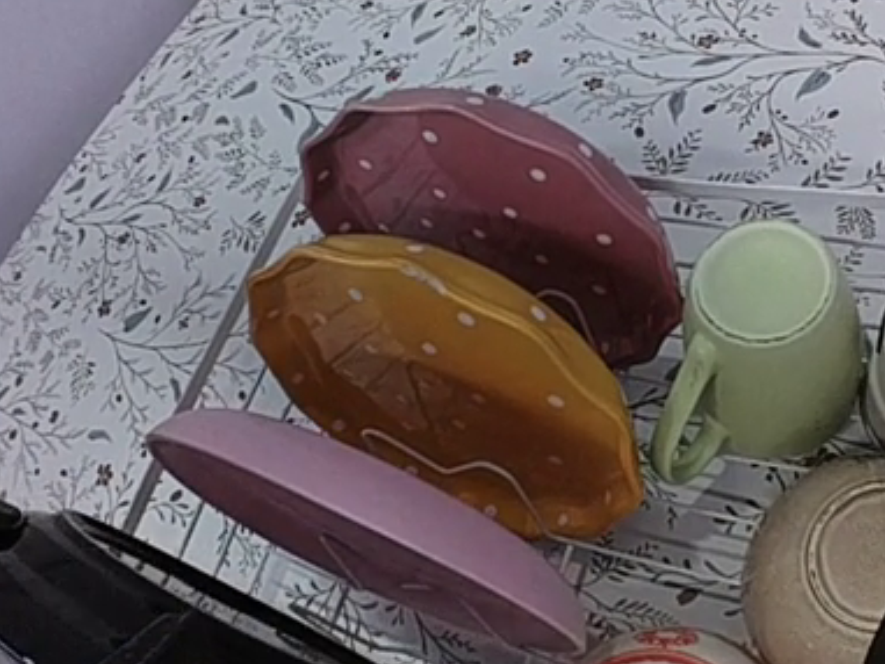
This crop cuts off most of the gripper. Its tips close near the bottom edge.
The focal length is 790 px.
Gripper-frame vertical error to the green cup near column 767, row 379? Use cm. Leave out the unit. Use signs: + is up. -8.0
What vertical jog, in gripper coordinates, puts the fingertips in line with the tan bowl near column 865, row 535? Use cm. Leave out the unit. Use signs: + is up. -12.0
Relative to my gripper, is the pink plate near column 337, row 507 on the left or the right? left
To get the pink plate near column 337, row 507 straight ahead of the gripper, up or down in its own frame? down
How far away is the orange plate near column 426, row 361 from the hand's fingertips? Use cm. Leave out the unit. 22.5
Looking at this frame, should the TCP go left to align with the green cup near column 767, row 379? No.
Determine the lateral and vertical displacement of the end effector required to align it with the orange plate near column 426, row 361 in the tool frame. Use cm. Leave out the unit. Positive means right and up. [-4.3, -8.4]
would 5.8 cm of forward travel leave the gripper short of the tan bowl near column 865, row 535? Yes.
